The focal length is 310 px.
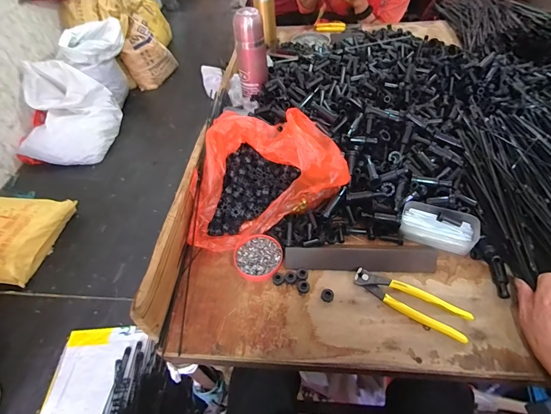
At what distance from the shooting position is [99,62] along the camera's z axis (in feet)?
7.126

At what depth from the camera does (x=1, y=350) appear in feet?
4.141

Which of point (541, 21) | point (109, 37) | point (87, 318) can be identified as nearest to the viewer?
point (541, 21)

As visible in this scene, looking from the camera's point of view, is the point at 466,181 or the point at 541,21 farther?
the point at 541,21

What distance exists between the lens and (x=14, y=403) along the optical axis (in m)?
1.122

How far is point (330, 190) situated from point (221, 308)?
0.275 meters

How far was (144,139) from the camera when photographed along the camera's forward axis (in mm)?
2218

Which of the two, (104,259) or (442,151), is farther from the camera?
(104,259)

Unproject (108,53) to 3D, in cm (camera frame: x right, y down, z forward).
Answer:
(-117.4, -108.1, 217.6)

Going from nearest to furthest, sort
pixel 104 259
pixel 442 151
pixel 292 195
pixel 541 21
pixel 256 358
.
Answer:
pixel 256 358
pixel 292 195
pixel 442 151
pixel 541 21
pixel 104 259

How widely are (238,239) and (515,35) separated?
89.2cm

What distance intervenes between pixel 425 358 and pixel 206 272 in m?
0.350

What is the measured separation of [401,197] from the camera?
21.87 inches

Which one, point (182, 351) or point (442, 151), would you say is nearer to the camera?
point (182, 351)

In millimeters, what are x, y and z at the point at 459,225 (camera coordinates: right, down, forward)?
(316, 31, 531)

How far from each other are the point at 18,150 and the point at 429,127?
246.5 cm

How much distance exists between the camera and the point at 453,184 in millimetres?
558

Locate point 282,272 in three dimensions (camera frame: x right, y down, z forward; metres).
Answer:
(0.012, 0.109, 0.512)

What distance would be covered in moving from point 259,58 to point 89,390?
4.136ft

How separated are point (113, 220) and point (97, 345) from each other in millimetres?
665

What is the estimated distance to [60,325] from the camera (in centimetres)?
131.6

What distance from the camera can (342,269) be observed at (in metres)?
0.511

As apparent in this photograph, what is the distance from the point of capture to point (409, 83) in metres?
0.662
